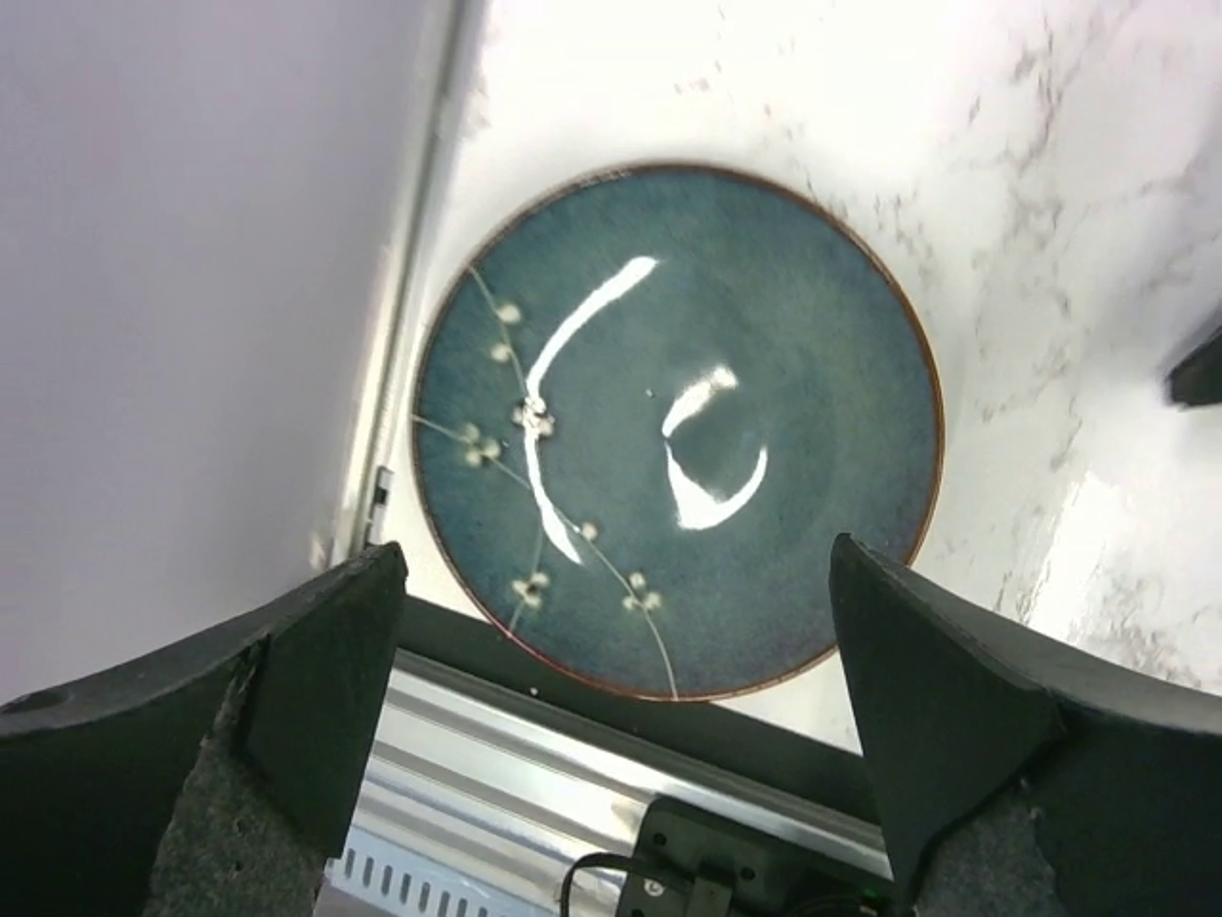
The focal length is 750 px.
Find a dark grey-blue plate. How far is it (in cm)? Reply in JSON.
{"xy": [676, 383], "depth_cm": 30.9}
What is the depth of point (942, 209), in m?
0.284
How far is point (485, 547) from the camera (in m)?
0.325
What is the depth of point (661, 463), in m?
0.314
